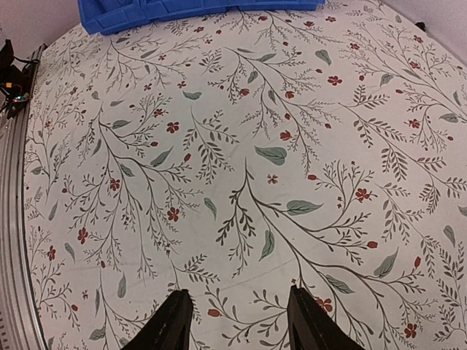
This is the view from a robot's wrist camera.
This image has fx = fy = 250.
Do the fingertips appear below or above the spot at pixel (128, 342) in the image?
The fingertips appear above the spot at pixel (128, 342) in the image.
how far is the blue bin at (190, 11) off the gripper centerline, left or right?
Estimate: 2.9 in left.
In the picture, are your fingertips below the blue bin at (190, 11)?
Yes.
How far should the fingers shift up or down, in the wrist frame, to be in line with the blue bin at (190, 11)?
7.2 in up in the wrist view.
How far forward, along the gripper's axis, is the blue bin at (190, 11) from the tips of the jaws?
The blue bin at (190, 11): 14.6 in.
